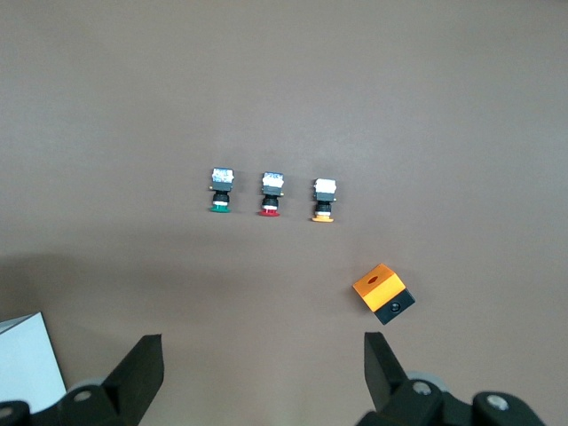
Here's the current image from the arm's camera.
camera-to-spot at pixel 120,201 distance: 0.625 metres.
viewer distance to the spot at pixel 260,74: 0.615 metres.
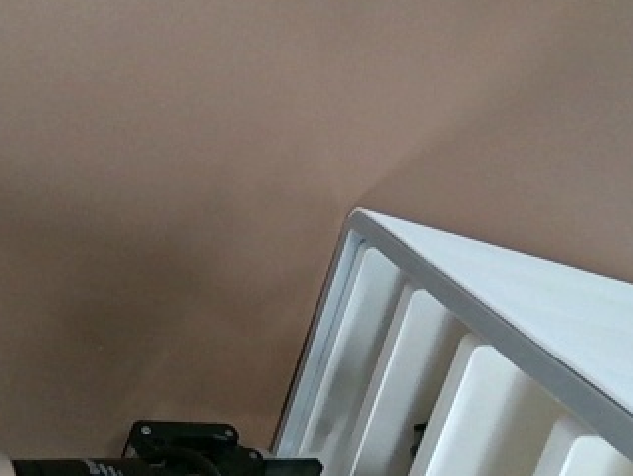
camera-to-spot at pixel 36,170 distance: 0.381 metres.
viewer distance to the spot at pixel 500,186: 0.457 metres.
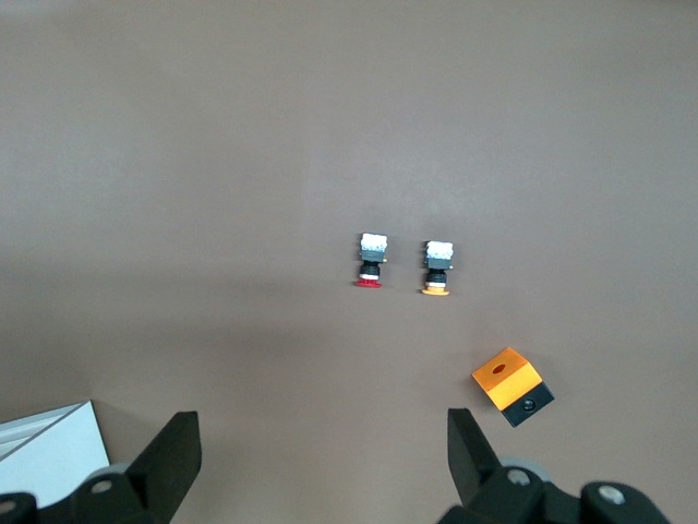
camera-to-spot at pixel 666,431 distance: 0.657 metres.
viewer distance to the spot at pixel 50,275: 0.628 metres.
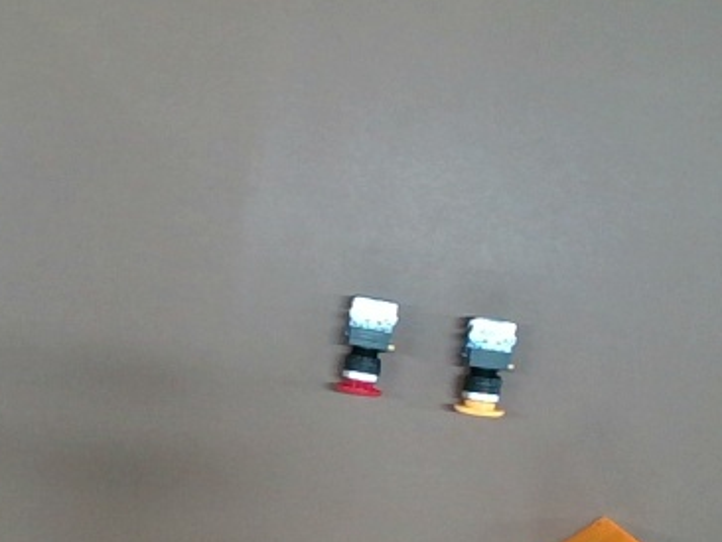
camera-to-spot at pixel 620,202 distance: 0.641 metres.
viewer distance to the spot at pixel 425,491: 0.629 metres.
